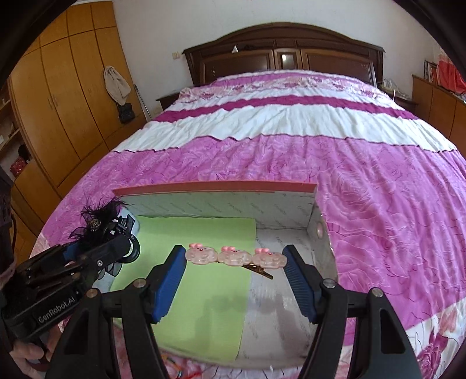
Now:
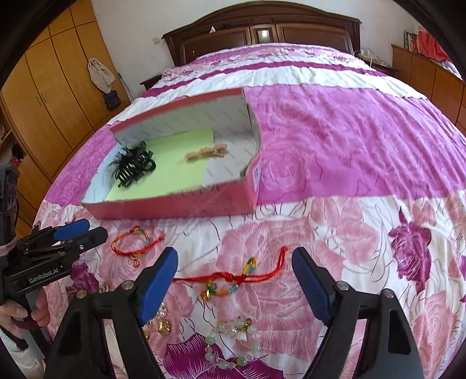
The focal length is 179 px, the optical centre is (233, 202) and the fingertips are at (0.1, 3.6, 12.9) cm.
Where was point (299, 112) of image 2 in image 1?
[361, 201]
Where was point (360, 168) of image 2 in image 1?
[415, 295]
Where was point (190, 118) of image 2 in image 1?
[227, 204]
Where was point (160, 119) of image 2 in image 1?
[183, 198]
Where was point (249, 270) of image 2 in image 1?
out of view
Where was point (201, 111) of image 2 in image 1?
[245, 200]
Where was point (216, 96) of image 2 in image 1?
[274, 189]
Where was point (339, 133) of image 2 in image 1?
[401, 241]
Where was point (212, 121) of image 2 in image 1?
[258, 212]
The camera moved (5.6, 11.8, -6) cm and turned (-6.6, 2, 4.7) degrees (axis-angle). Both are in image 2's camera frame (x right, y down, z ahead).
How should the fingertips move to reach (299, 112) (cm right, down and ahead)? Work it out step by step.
In image 1: (361, 201)
Lens distortion: too large to triangulate
Estimated depth ≈ 27.1 cm
Right of the camera ≈ 11.6 cm
Down from the camera ≈ -15.9 cm
From the fingertips = (right, down, depth) - fingertips = (11.6, -15.9, 27.1) - (0.1, 3.6, 12.9) = (11.5, -19.5, 14.2) cm
Is that point where the fingertips would close? no
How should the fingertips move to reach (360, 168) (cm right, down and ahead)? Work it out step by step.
In image 1: (415, 295)
Lens distortion: too large to triangulate
Estimated depth ≈ 17.6 cm
Right of the camera ≈ 15.6 cm
Down from the camera ≈ -4.1 cm
From the fingertips = (right, down, depth) - fingertips = (15.6, -4.1, 17.6) - (0.1, 3.6, 12.9) = (15.5, -7.7, 4.7) cm
Is that point where the fingertips would close? no
